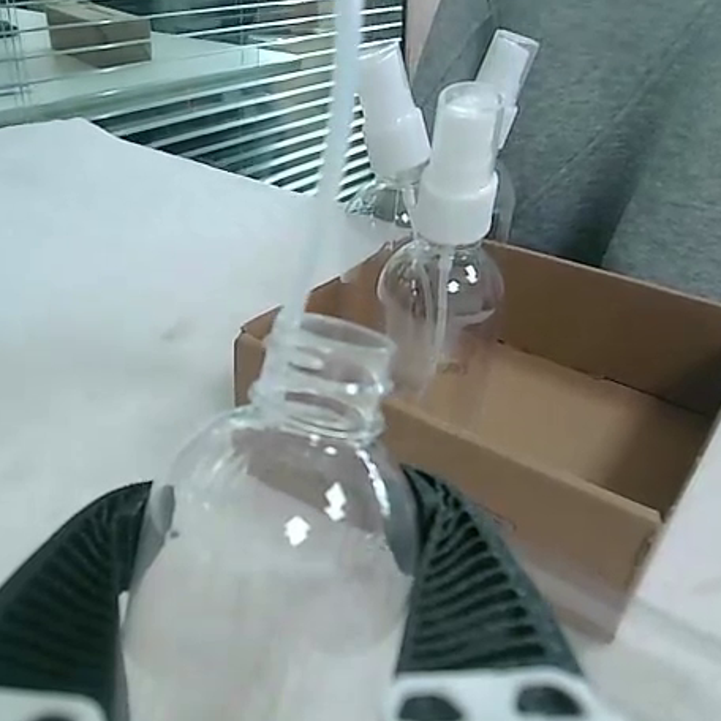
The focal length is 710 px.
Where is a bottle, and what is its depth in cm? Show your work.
Position in the image: (441, 283)
Edge pixels: (422, 398), (475, 82)
Apparent size = √((475 − 422)² + (398 − 82)²) = 320 px
Real size ≈ 10.1 cm
Distance = focal length × real size / apparent size = 710 × 10.1 / 320 = 22.4 cm
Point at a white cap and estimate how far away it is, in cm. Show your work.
Position in the image: (396, 133)
Edge pixels: (374, 50), (404, 171)
Apparent size = √((404 − 374)² + (171 − 50)²) = 125 px
Real size ≈ 4.2 cm
Distance = focal length × real size / apparent size = 710 × 4.2 / 125 = 23.9 cm
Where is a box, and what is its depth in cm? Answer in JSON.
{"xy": [617, 367], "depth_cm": 33.3}
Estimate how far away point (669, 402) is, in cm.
32.4
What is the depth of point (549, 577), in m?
0.22
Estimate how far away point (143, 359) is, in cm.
34.7
